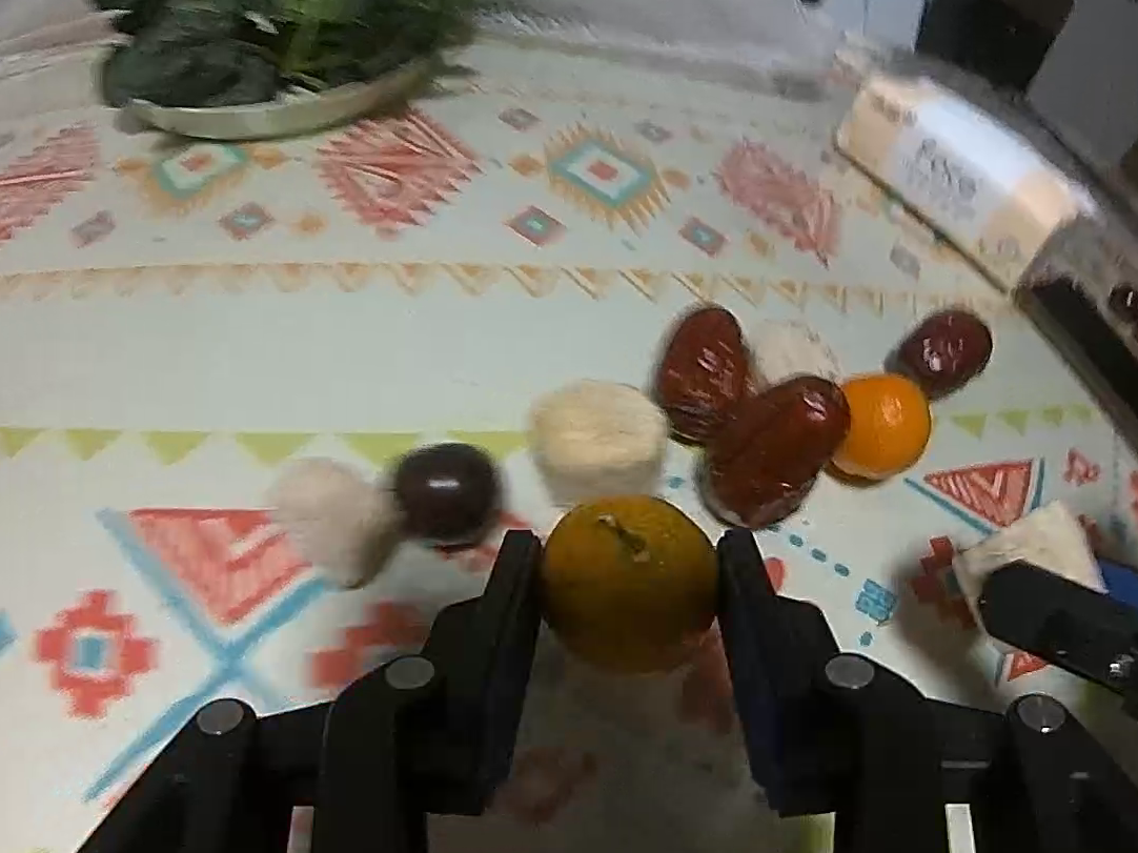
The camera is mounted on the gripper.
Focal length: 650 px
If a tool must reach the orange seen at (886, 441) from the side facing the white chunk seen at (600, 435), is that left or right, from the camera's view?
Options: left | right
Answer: left
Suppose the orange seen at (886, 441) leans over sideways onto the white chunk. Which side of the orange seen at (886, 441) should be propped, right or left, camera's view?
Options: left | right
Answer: left
